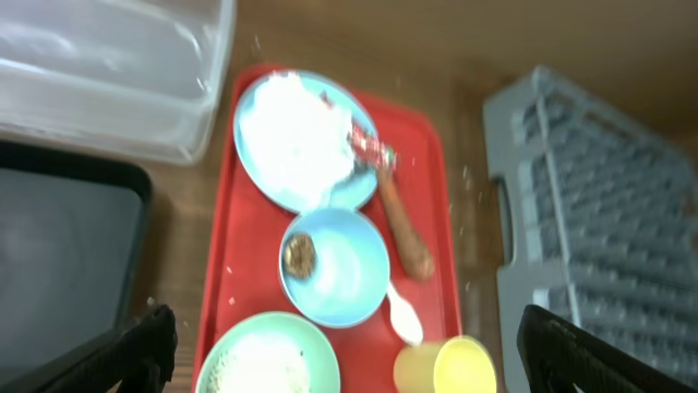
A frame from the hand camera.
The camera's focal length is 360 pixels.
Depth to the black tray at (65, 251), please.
290 mm.
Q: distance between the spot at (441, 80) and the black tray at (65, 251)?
554 mm.
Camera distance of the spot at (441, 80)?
599 mm.
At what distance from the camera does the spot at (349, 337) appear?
374 mm.
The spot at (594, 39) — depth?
595 mm.
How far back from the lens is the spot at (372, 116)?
495 mm.
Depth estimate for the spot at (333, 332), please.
368 mm.
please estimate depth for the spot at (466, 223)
513 mm.
